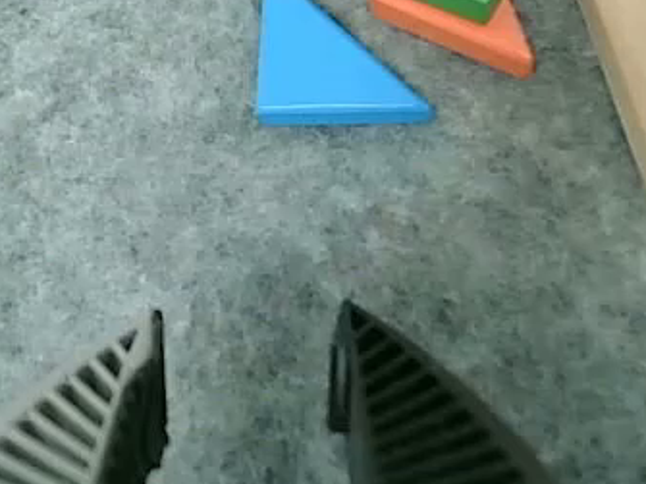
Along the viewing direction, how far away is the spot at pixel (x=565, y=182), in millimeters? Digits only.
158
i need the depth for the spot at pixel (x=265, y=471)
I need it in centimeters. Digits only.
14.5
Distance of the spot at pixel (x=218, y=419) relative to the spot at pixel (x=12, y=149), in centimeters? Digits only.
6.5
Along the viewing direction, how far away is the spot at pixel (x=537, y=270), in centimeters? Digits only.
15.4
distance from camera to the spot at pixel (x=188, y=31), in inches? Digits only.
6.7
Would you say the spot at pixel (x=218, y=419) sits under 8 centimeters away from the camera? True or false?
False.
